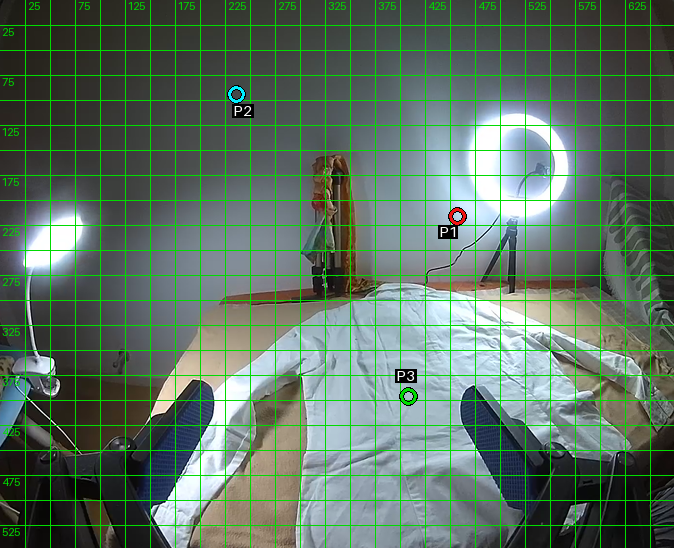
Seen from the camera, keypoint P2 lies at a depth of six hundred two millimetres.
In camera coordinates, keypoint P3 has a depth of three hundred ninety-four millimetres.
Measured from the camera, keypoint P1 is seven hundred thirty-four millimetres away.
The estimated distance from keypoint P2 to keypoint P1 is six hundred thirty-nine millimetres.
